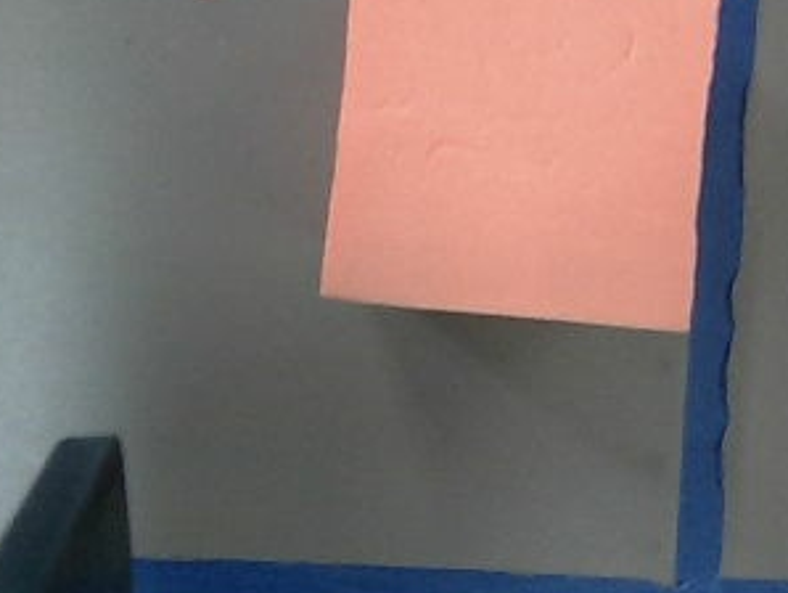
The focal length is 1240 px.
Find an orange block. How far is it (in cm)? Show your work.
Position in the image: (522, 131)
Edge pixels: (343, 116), (701, 152)
Size in pixels = √((701 - 343)² + (152 - 116)²) = 360 px
Physical size ≈ 5.9 cm
Distance = focal length × physical size / size in pixels = 1240 × 5.9 / 360 = 20.3 cm
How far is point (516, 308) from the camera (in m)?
0.203
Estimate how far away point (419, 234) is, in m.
0.203
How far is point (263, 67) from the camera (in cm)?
26.3
